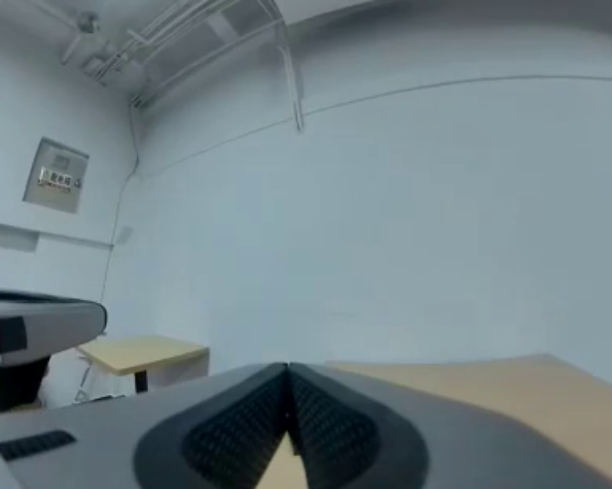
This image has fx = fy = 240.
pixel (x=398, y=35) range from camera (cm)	107
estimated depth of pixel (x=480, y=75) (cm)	89
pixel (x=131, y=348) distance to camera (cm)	103
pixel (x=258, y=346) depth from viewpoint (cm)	111
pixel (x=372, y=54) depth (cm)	111
